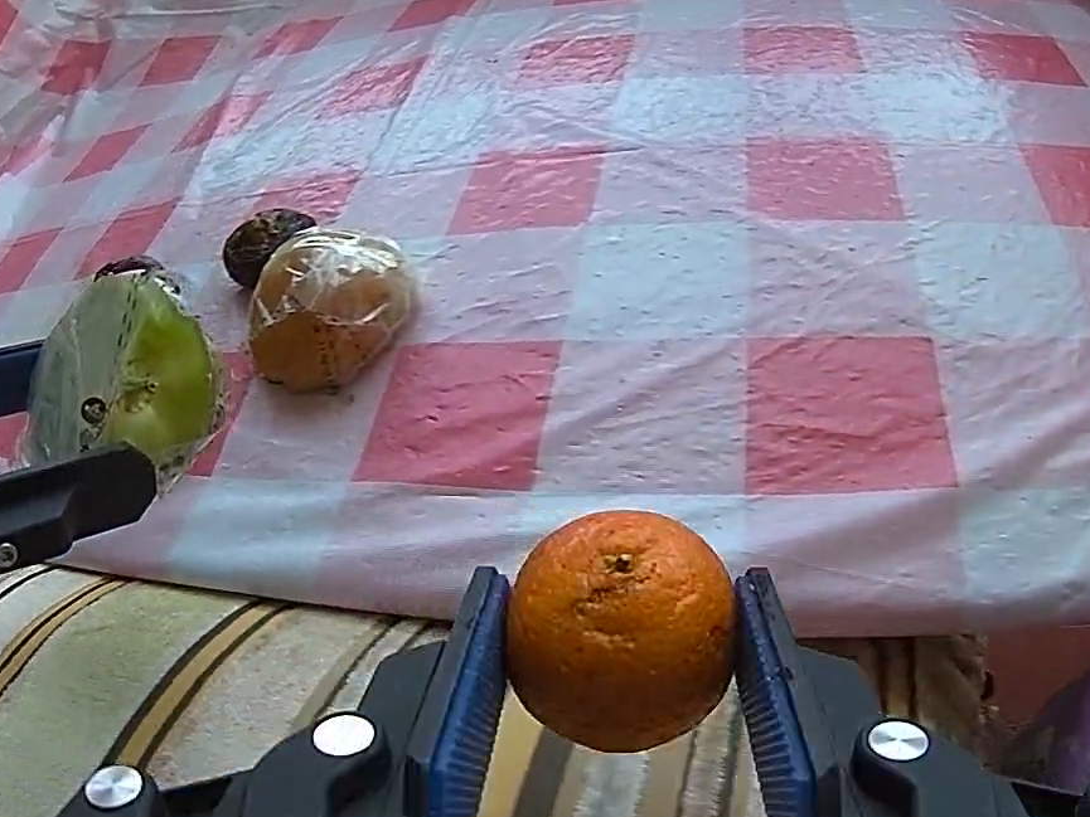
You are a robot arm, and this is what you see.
Question: In a pixel editor, which arrow, left or right, would you hold to drag a marker placed on the dark round fruit located at 241,262 over to the orange located at 619,626?
Answer: Right

Question: Between the orange located at 619,626 and the dark round fruit located at 241,262, which would max() with key set to pixel x return, the orange located at 619,626 or the dark round fruit located at 241,262?
Answer: The orange

Question: If a point cloud filter discards everything nearer than a cutoff distance, which of the orange located at 619,626 or the dark round fruit located at 241,262 could survive while the other is cut?
Answer: The dark round fruit

